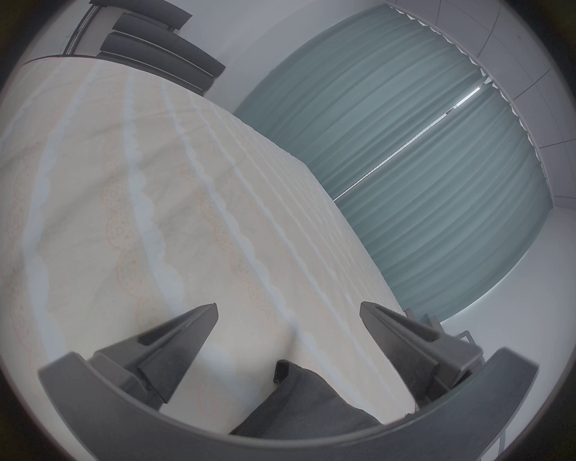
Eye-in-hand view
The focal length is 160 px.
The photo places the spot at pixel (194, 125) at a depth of 20.8 centimetres.
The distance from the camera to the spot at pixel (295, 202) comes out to 36.0 centimetres.
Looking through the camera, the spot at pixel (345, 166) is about 112.4 centimetres away.
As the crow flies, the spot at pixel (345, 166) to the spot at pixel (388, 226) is 56.4 centimetres.
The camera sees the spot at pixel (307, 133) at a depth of 122.9 centimetres.
